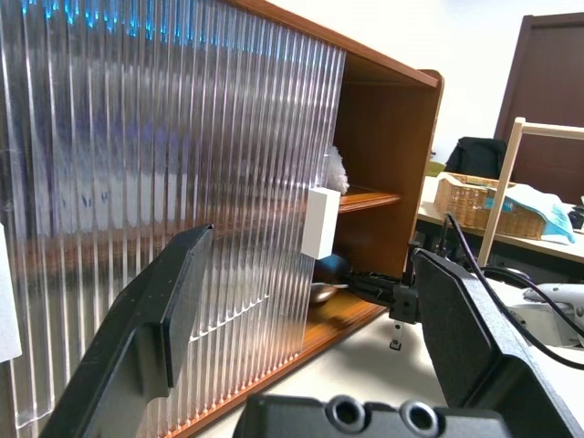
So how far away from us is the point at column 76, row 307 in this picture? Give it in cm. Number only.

18.5

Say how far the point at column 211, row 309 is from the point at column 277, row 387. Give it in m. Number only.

0.151

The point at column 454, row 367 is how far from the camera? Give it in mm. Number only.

84

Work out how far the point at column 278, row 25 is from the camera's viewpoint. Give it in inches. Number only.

9.5

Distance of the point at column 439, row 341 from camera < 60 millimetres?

Nope.

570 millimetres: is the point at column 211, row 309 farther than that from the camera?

Nope.

